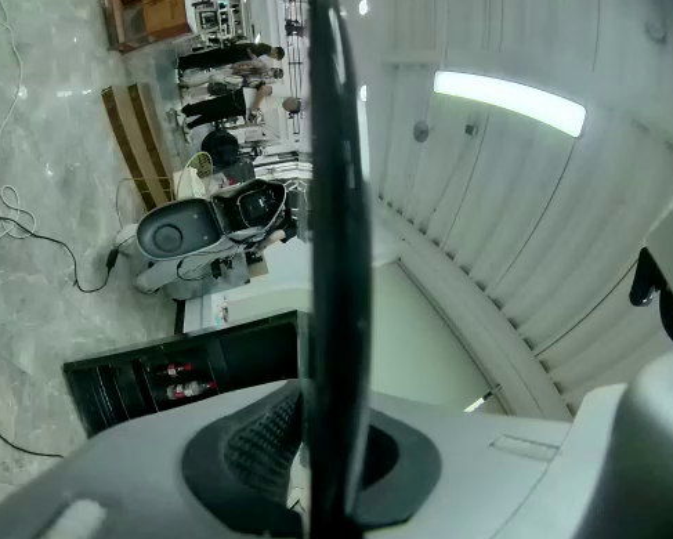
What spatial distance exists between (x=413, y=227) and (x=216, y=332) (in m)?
2.599

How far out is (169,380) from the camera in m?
0.648

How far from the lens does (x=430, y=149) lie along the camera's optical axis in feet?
6.774

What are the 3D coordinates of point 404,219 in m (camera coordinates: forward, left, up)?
(2.786, -0.917, 0.676)

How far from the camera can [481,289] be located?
1966mm

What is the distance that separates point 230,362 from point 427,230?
2.463 m

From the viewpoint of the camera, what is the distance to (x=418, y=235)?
2550 mm

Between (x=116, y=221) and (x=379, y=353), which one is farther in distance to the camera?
(x=379, y=353)

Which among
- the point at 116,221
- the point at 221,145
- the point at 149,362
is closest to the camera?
the point at 149,362

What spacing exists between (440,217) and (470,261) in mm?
578

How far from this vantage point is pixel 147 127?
119.0 centimetres

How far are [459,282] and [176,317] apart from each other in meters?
2.802

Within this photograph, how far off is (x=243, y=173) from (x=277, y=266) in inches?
56.09

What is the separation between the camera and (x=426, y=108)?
1.886m

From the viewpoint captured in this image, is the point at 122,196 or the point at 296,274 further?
the point at 296,274

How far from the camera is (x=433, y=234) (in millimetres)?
2413

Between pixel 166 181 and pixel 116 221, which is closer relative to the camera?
pixel 116 221

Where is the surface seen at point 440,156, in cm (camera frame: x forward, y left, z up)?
(198.5, -110.1, 115.8)

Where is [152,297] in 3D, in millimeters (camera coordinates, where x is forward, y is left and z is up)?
(1270, 1461, -219)

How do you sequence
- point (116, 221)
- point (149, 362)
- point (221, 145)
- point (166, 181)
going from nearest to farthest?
point (149, 362), point (116, 221), point (166, 181), point (221, 145)

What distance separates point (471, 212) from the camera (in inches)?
73.45

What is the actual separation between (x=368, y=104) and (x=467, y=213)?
1781mm

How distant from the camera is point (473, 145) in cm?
160.7
